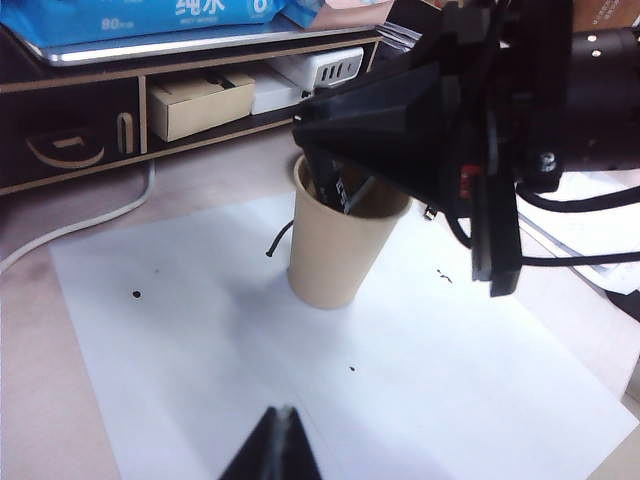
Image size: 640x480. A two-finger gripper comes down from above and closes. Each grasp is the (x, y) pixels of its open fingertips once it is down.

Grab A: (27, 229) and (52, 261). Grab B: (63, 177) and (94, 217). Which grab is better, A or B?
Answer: A

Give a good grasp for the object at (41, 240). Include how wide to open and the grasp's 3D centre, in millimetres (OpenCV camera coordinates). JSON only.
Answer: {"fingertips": [[75, 219], [98, 242]], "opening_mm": 28, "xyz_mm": [-167, -7, 316]}

